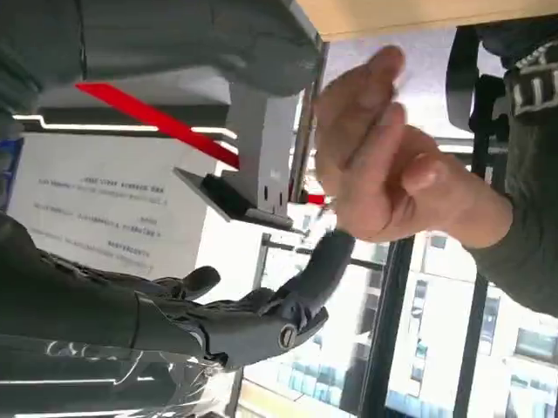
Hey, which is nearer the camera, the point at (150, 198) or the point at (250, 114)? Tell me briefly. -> The point at (250, 114) is in front.
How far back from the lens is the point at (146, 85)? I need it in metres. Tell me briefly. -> Looks like 3.12 meters.
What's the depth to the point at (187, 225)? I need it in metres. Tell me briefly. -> 2.92 meters, roughly.
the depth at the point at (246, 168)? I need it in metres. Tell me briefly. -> About 1.23 meters from the camera.
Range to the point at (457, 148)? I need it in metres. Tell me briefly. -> Roughly 3.11 meters from the viewpoint.
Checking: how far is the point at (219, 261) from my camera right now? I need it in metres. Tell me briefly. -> Close to 3.04 meters.
